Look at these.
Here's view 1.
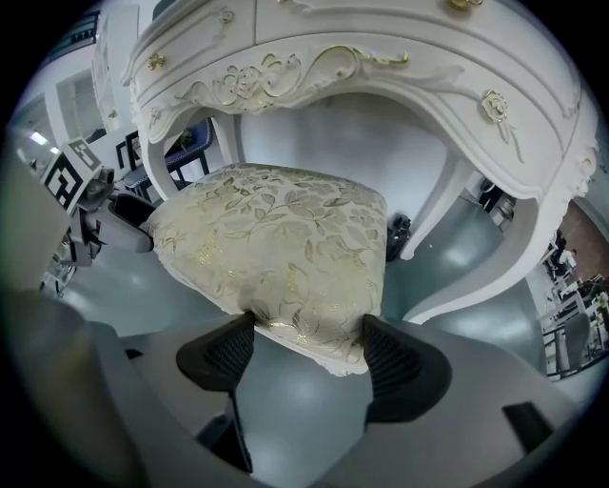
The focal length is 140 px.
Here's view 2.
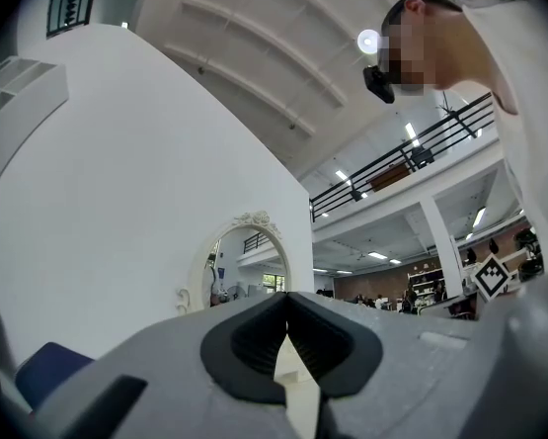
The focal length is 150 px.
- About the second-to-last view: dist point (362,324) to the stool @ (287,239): 7.9 centimeters
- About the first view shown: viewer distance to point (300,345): 7.5 centimeters
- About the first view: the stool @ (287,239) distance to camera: 10.7 centimeters
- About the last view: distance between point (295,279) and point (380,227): 335.1 centimeters
